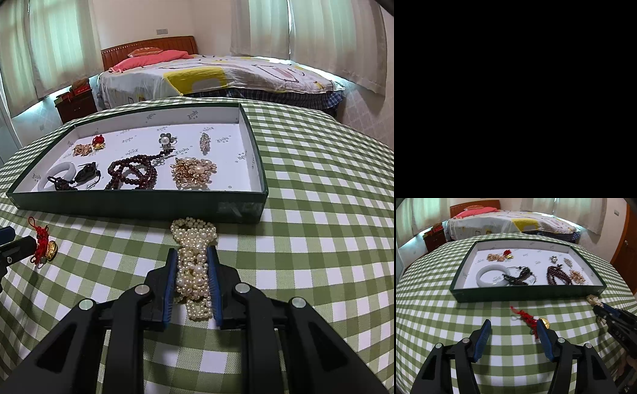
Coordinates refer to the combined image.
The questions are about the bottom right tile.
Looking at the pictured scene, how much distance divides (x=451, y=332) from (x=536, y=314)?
0.447ft

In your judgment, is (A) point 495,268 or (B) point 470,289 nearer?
(B) point 470,289

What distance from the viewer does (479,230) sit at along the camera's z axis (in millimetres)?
639

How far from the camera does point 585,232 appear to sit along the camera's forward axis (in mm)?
1063

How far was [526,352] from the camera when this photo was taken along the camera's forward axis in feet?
0.370

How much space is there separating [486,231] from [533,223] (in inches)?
13.46

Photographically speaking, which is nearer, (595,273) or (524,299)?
(524,299)

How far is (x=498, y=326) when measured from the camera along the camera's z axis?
5.27 inches

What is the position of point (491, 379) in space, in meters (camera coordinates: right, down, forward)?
(-0.030, 0.103, 0.085)

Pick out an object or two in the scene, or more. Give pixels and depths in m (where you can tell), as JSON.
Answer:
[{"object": "smooth white bangle", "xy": [492, 275]}, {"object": "red knotted cord charm", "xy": [527, 317]}, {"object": "shallow dark-green tray", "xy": [530, 295], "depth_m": 0.156}]

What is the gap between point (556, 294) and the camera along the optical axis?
162 millimetres

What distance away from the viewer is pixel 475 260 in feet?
0.771

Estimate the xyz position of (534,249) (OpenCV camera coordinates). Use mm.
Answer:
(58, -152, 293)

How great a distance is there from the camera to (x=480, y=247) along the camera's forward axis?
27.0 cm

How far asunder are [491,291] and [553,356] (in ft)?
0.369

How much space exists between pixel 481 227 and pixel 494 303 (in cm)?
74.5

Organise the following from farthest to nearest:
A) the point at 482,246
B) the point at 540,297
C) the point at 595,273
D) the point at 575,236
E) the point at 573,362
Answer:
the point at 575,236 → the point at 482,246 → the point at 595,273 → the point at 540,297 → the point at 573,362

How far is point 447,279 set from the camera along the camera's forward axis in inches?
7.45
